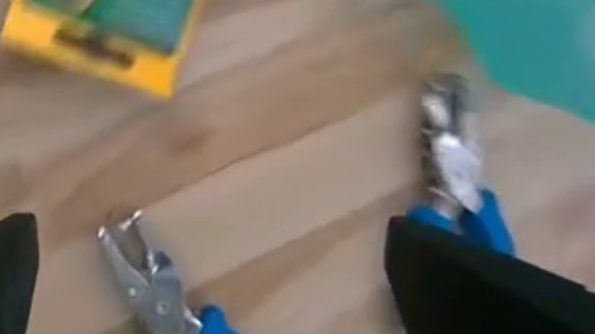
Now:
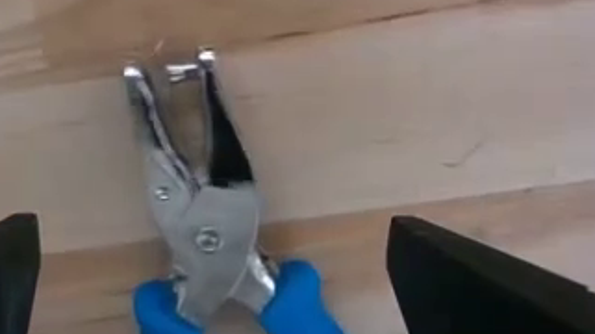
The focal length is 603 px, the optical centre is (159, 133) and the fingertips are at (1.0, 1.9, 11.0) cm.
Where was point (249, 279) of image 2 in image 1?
[187, 323]
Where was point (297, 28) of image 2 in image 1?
[175, 187]
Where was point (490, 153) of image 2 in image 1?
[280, 222]
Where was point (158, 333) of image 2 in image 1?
out of view
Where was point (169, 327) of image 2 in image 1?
out of view
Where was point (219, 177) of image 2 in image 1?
[158, 268]
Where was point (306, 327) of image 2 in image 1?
out of view
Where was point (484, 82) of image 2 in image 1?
[267, 188]
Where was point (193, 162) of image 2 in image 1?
[142, 267]
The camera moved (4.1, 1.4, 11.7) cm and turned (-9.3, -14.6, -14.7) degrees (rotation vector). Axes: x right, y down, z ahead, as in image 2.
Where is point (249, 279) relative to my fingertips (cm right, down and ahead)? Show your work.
Match in image 1: (187, 323)
Lens distortion: small
With the camera's turn undone = (187, 323) rotated by (9.3, 14.6, 14.7) degrees = (303, 246)
Parallax in x = 303 − 249 = 54 px
Pixels from centre = 303 − 159 = 144 px
Depth = (focal length × move right − pixels from centre × move ahead) / parallax = (603 × 4.1 − 144 × 11.7) / 54 = (2472.3 − 1684.8) / 54 = 787.5 / 54 = 14.6 cm
Right of the camera = (x − centre x) × depth / focal length = (249 − 159) × 14.6 / 603 = 2.2 cm
Down from the camera = (y − centre y) × depth / focal length = (279 − 133) × 14.6 / 603 = 3.5 cm
Offset = (right, down, depth) − fingertips = (2.2, 3.5, 14.6) − (1.0, 1.9, 11.0) = (1.2, 1.6, 3.6) cm
Between the fingers? no
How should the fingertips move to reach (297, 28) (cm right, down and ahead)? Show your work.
Match in image 1: (175, 187)
Lens distortion: small
With the camera's turn undone = (175, 187) rotated by (9.3, 14.6, 14.7) degrees = (329, 112)
Parallax in y = 112 − 28 = 84 px
Pixels from centre = 112 − 133 = -21 px
Depth = (focal length × move down − pixels from centre × move ahead) / parallax = (603 × 1.4 − (-21) × 11.7) / 84 = (844.2 − (-245.7)) / 84 = 1089.9 / 84 = 13.0 cm
Right of the camera = (x − centre x) × depth / focal length = (297 − 159) × 13.0 / 603 = 3.0 cm
Down from the camera = (y − centre y) × depth / focal length = (28 − 133) × 13.0 / 603 = -2.3 cm
Offset = (right, down, depth) − fingertips = (3.0, -2.3, 13.0) − (1.0, 1.9, 11.0) = (2.0, -4.2, 2.0) cm
Between the fingers? no
